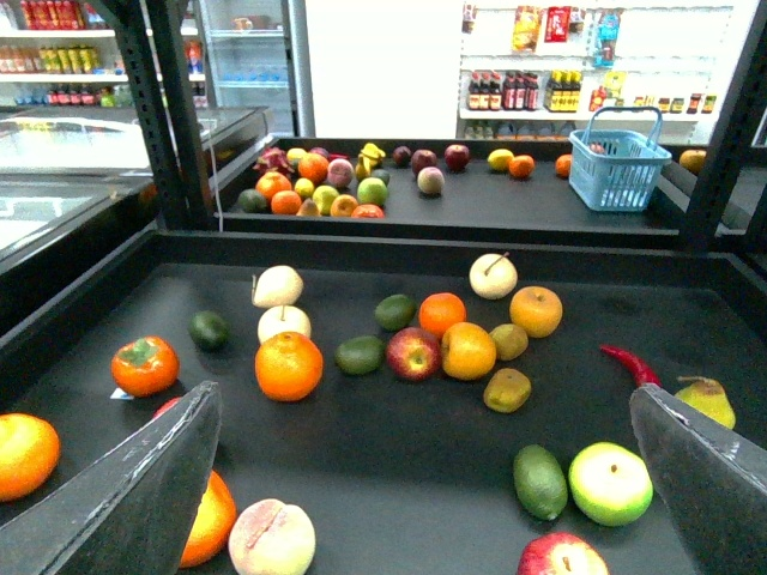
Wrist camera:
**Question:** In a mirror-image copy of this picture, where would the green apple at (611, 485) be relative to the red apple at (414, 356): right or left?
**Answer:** left

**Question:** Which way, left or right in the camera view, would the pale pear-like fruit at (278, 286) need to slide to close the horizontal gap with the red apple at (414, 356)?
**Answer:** right

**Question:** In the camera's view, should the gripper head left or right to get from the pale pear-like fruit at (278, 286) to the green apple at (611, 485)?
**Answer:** right

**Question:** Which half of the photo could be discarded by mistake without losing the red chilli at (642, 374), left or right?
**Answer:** left

